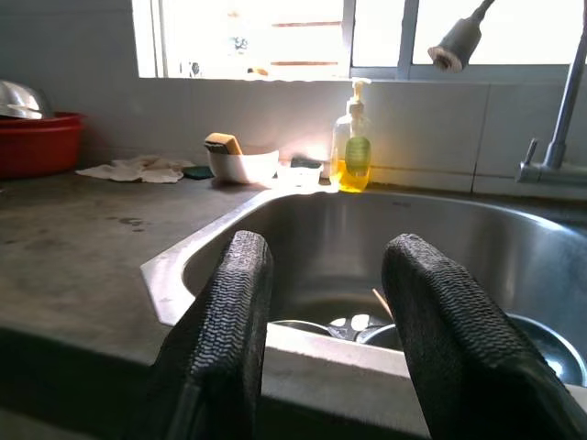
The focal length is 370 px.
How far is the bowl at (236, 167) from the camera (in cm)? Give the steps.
Physical size ~ 12.0 cm
Edge pixels: (210, 167), (276, 167)
Apparent size = 276 - 210 = 66 px
Distance = focal length * physical size / apparent size = 370 * 12.0 / 66 = 67.3 cm
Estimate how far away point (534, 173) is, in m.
0.53
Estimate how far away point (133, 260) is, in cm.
35.5
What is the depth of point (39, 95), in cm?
73.4
